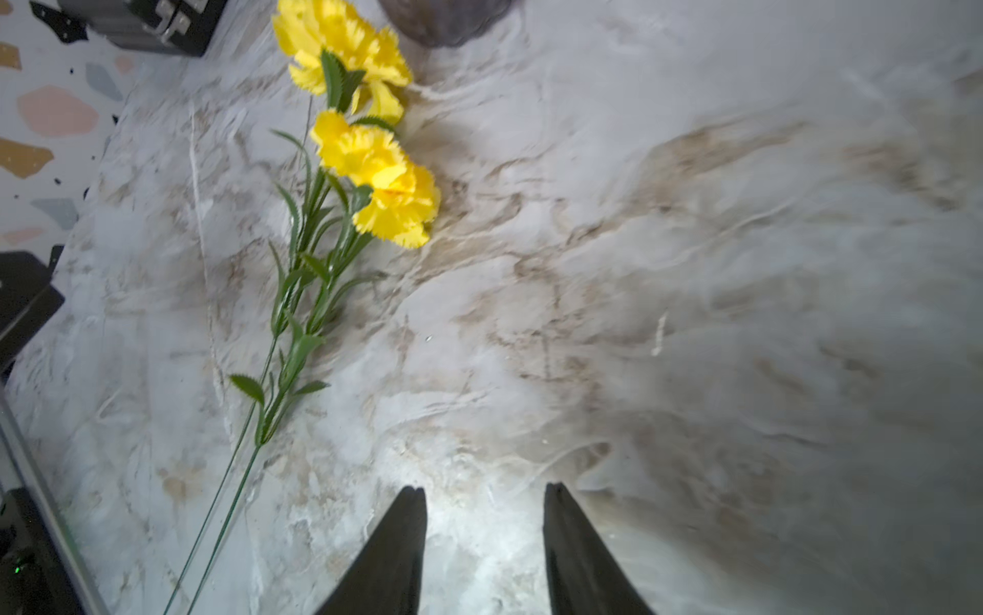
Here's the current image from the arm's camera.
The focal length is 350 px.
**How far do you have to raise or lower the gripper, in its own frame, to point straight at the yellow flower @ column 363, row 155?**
Up: 75 mm

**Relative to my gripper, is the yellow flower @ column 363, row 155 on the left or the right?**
Left

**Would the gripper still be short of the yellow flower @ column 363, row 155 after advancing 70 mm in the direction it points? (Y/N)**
Y

